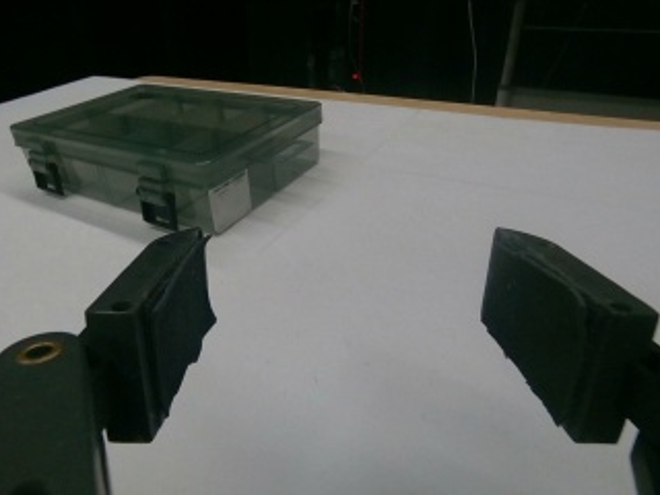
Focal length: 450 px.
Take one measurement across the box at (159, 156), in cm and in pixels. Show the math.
Real size ≈ 21.2 cm
Opposite edges: (15, 142), (303, 171)
Apparent size = √((303 - 15)² + (171 - 142)²) = 289 px
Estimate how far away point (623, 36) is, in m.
1.34
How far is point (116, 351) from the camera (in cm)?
7.0
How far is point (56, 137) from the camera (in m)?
0.30
